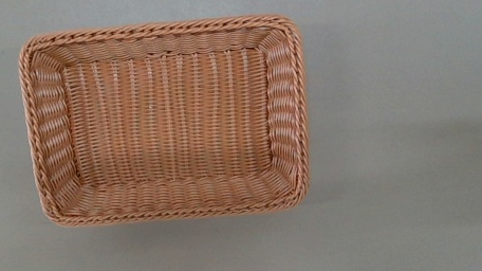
How long is the basket? Report lengths in centimetres. Answer in JSON.
=> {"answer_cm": 33.9}
What's the basket's width? Report lengths in centimetres. Answer in JSON.
=> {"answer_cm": 23.8}
Estimate how far from the lens the basket is. Report lengths in centimetres. Answer in JSON.
=> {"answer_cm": 55.7}
